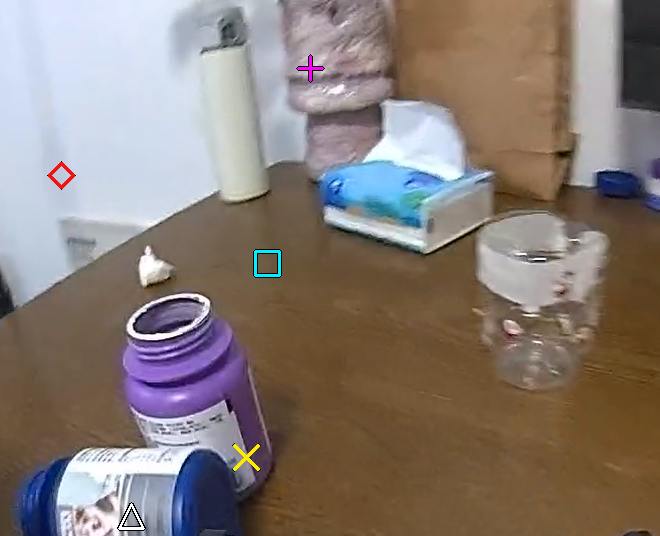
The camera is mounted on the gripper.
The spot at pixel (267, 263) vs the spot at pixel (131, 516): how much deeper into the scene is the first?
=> 34.5 cm
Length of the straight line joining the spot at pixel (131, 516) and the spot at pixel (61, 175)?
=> 127.0 cm
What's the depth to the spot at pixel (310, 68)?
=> 69.7 cm
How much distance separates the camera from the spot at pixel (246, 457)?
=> 29.2 cm
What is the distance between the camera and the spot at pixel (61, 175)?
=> 133.0 cm
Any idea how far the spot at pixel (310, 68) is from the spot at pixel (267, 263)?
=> 26.2 cm
